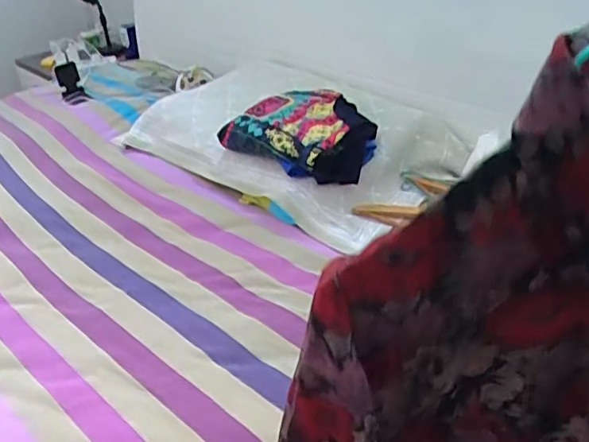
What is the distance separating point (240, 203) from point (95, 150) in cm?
52.3

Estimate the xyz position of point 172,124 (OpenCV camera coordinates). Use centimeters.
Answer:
(-29.4, -23.4, 135.0)

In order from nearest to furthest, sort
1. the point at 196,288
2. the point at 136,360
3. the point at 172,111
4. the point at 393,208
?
the point at 136,360 → the point at 196,288 → the point at 393,208 → the point at 172,111

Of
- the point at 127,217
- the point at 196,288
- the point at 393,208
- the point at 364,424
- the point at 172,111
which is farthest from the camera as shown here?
the point at 172,111

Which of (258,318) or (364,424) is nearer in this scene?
(364,424)

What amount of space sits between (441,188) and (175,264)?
53.5 centimetres

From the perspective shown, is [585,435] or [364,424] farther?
[585,435]

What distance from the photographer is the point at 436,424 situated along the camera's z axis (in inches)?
16.81

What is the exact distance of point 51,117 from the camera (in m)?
1.591

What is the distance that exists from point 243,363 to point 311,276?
198 mm

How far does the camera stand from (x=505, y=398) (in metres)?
0.416

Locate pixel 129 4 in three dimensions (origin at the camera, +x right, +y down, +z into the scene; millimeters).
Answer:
(-681, -893, 2302)

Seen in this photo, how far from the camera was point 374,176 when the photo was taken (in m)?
1.081

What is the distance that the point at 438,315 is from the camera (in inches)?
13.46

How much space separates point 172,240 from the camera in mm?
1041

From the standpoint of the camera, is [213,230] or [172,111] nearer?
[213,230]

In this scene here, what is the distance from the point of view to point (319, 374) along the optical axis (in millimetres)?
323

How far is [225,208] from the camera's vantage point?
111.7cm

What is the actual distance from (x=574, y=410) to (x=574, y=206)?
0.198 metres

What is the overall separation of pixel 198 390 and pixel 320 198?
17.19 inches

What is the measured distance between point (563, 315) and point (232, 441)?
40.9 centimetres

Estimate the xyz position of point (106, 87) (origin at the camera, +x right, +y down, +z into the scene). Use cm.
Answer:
(-62.4, -44.3, 185.8)

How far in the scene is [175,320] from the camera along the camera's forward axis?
836 mm
